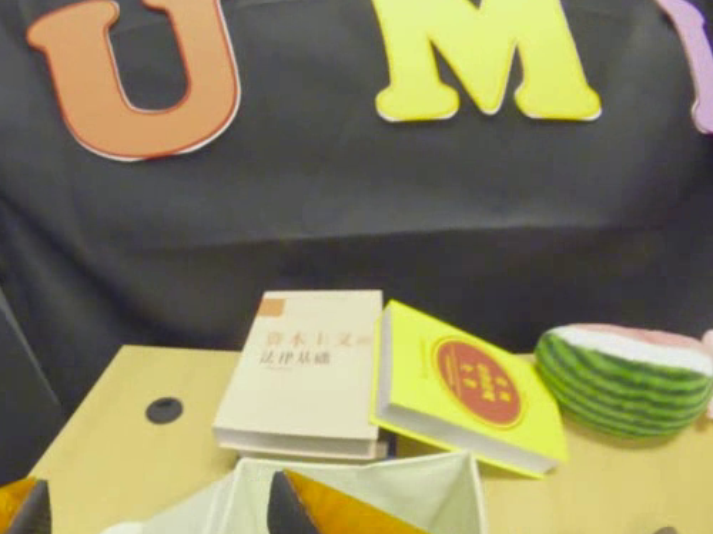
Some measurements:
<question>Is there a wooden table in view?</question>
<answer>Yes</answer>
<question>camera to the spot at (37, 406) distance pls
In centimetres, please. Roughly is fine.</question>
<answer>Around 79 cm</answer>
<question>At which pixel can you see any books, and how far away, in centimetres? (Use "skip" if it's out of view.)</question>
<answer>(307, 373), 50 cm</answer>
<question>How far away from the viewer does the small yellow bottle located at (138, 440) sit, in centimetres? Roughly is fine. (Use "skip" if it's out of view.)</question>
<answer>skip</answer>
